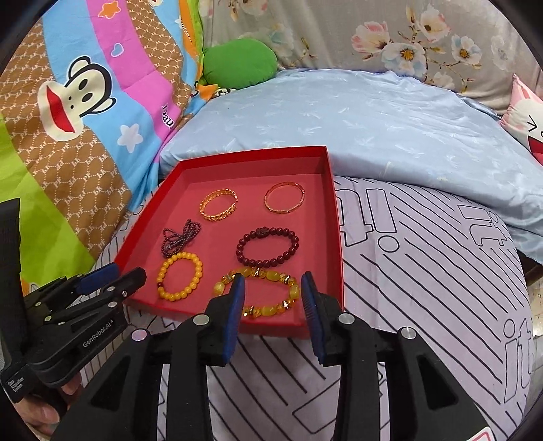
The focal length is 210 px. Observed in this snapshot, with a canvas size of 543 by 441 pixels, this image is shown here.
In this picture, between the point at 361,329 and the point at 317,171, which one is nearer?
the point at 361,329

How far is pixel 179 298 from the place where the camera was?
202mm

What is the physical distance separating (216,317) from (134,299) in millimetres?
126

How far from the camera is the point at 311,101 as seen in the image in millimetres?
469

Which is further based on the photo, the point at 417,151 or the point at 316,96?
the point at 316,96

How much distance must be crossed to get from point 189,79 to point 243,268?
2.060 ft

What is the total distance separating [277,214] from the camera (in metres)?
0.267

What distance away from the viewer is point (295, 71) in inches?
30.87

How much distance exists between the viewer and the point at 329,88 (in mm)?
557

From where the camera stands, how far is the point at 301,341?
160 millimetres

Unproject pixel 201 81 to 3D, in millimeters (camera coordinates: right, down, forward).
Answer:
(-291, -602, 671)

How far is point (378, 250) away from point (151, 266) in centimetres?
27.6

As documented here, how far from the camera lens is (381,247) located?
20.7cm

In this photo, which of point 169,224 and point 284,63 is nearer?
point 169,224

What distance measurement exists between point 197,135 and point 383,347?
18.84 inches

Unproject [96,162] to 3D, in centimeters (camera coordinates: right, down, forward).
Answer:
(-31.5, -11.8, 26.5)

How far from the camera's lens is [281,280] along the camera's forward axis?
0.200 meters

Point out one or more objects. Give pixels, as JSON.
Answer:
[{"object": "amber chunky-bead bracelet", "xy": [257, 292]}]
